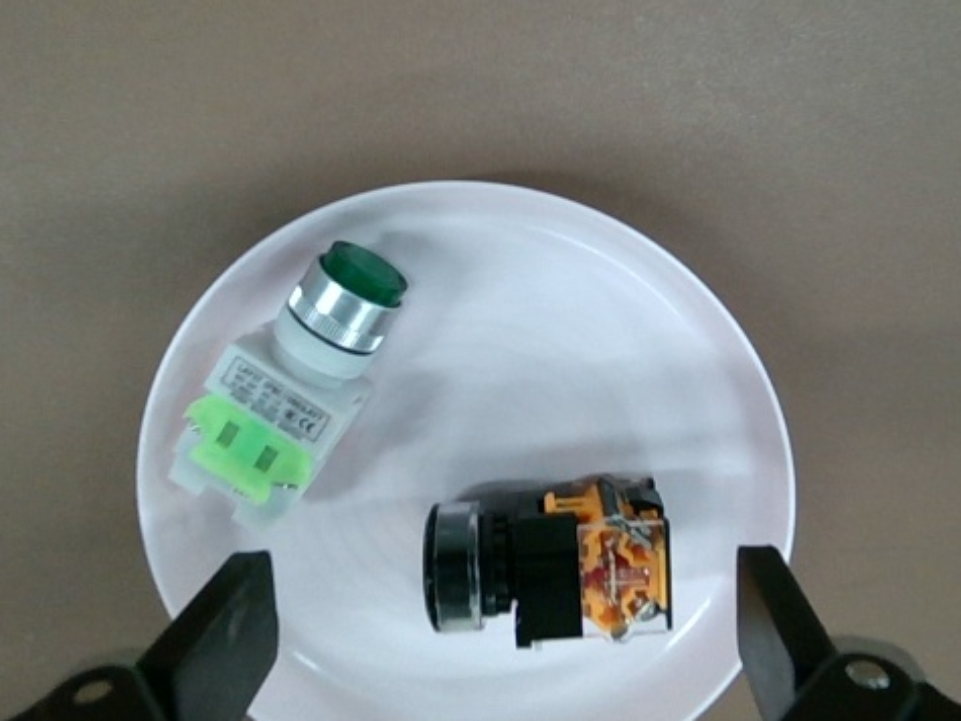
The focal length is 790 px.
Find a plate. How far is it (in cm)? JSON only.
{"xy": [555, 353], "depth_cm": 22.7}
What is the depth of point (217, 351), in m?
0.22
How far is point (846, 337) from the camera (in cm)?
22.7
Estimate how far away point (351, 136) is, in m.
0.22
